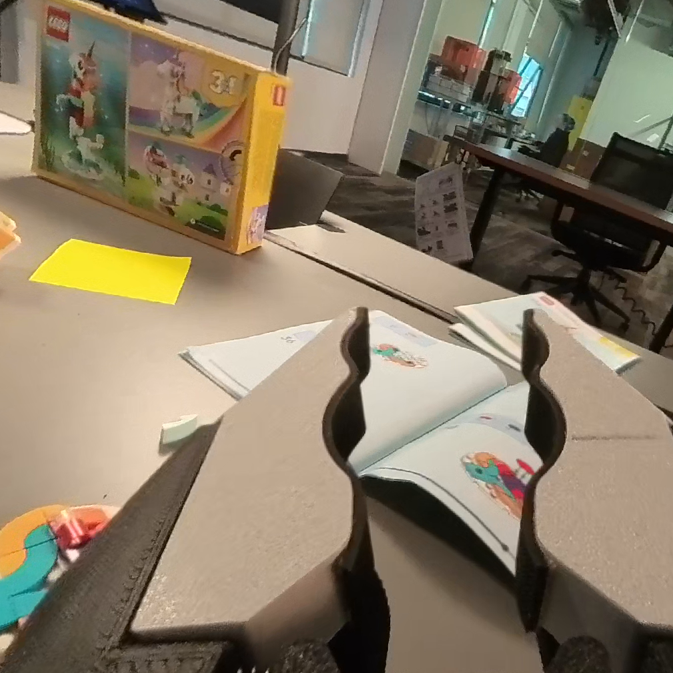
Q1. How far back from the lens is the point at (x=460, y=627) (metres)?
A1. From where the picture was taken, the point at (x=460, y=627) is about 0.186m away.

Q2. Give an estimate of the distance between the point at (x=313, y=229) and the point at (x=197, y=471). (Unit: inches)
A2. Measured point to point, the point at (x=313, y=229) and the point at (x=197, y=471) are 21.0in apart.

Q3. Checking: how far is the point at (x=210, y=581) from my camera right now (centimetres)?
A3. Seen from the camera, the point at (x=210, y=581) lies at a depth of 7.1cm.

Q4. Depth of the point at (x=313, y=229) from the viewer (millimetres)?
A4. From the lens, the point at (x=313, y=229) is about 605mm away.

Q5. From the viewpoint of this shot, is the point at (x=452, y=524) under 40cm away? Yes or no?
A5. yes

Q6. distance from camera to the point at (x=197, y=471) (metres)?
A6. From the lens, the point at (x=197, y=471) is about 0.090m away.

